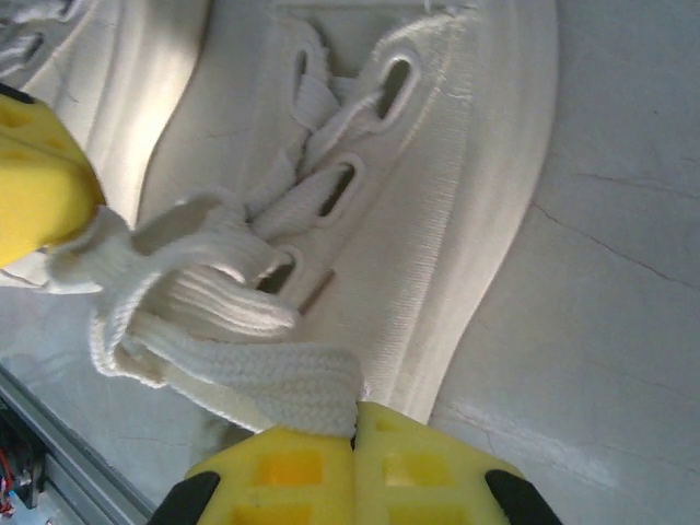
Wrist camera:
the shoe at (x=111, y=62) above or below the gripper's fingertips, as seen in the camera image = Above.
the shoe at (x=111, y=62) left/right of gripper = Left.
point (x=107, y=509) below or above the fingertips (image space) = Below.
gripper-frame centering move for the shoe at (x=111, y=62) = 11.7 centimetres to the left, 6.9 centimetres up.
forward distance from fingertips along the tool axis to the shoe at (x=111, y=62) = 16.3 centimetres.
